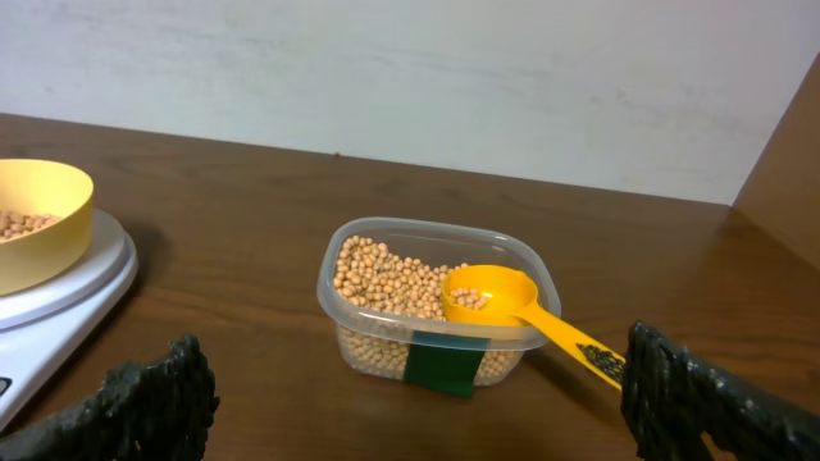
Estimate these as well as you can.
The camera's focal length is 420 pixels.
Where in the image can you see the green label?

(441, 363)

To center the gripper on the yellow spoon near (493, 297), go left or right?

right

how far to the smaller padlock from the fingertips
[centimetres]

not found

